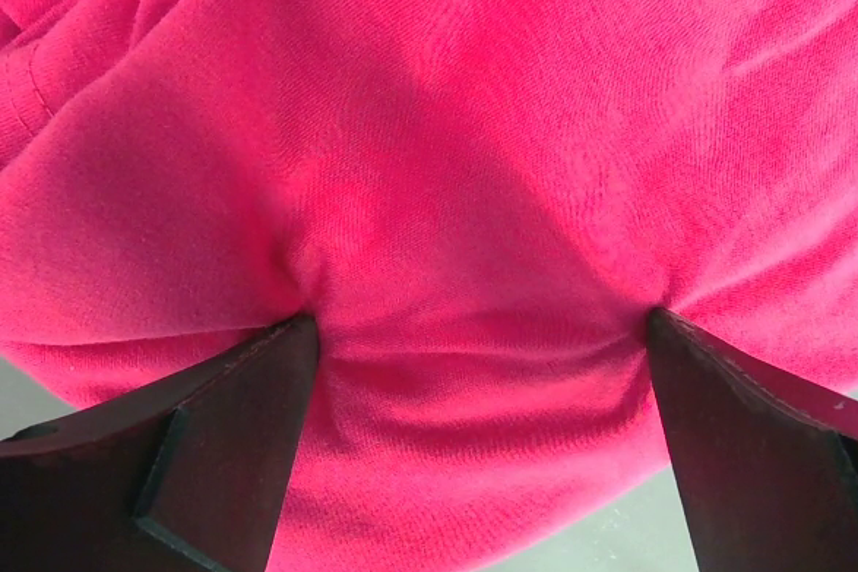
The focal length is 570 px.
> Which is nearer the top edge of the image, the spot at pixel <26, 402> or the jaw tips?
The jaw tips.
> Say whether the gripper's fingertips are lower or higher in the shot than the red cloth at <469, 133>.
Lower.
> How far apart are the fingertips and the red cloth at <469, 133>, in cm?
5.5 cm.
